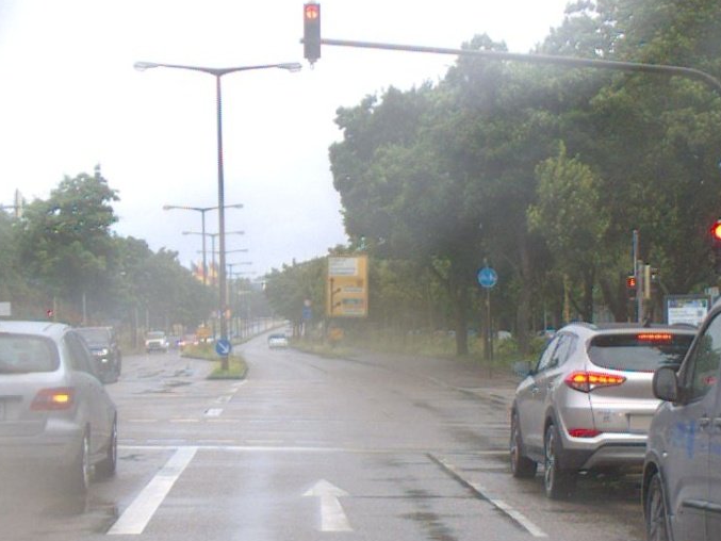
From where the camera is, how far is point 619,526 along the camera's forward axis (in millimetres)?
15590

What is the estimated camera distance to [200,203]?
57.5 m

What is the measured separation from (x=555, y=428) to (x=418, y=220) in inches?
1950

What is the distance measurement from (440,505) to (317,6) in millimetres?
12634

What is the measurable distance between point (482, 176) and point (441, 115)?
16.4 feet

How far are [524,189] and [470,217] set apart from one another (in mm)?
2540

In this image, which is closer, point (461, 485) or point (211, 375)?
point (461, 485)

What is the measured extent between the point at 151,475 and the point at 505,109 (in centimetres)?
4445

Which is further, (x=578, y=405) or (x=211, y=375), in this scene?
(x=211, y=375)

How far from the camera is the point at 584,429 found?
1585cm

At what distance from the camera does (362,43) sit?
27.1 m

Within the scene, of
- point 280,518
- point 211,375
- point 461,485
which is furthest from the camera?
point 211,375

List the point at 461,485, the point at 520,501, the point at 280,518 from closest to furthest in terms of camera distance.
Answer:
the point at 280,518 → the point at 520,501 → the point at 461,485

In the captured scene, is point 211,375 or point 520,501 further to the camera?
point 211,375

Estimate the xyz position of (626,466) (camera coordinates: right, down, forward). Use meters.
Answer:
(2.45, 1.72, 15.78)

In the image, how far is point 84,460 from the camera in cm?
1611

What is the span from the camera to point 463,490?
55.8ft

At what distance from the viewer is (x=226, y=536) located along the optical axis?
13.0 meters

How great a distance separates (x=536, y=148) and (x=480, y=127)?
2784 mm

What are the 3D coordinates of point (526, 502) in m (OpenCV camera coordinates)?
(1.53, 2.03, 15.77)

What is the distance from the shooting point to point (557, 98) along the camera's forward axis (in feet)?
205

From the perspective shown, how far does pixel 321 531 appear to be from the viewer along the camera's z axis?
12.8 m

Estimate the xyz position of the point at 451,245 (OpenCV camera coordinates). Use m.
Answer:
(3.96, -1.05, 75.14)
